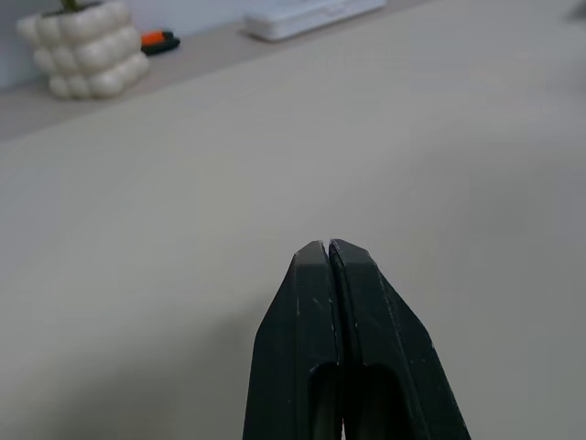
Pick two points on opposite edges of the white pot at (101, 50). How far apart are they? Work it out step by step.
Physical span ~ 10.5 cm
Edge pixels: (36, 62), (140, 43)
Span in pixels = sqrt((140 - 36)**2 + (62 - 43)**2) = 106 px
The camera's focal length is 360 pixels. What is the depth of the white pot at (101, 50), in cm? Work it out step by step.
Distance from the camera = focal length * physical span / span in pixels = 360 * 10.5 / 106 = 35.7 cm
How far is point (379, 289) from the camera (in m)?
0.070
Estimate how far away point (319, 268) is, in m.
0.077
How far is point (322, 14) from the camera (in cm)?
45.1
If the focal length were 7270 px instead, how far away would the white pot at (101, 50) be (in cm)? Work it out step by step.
Distance from the camera = focal length * physical span / span in pixels = 7270 * 10.5 / 106 = 720.1 cm
